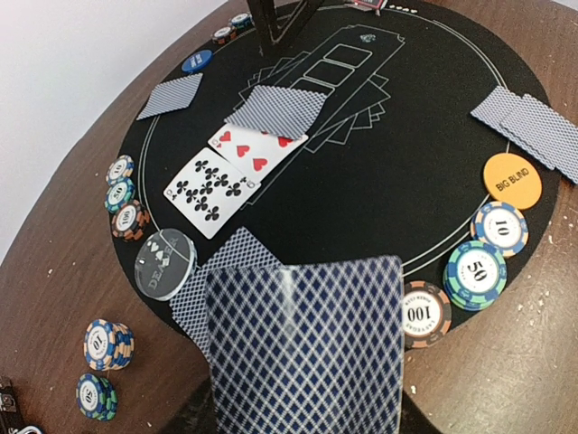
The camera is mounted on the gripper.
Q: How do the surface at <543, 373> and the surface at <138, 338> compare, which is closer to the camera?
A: the surface at <543, 373>
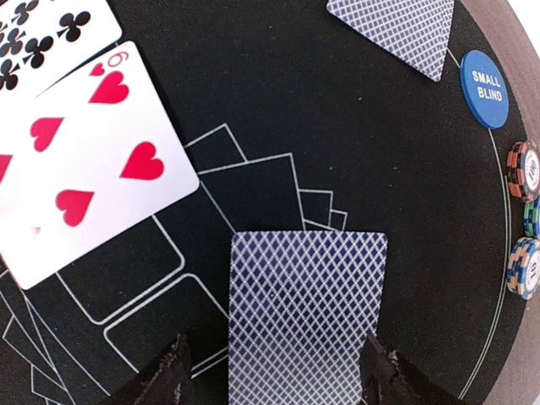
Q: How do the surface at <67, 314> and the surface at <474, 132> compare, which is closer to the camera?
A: the surface at <67, 314>
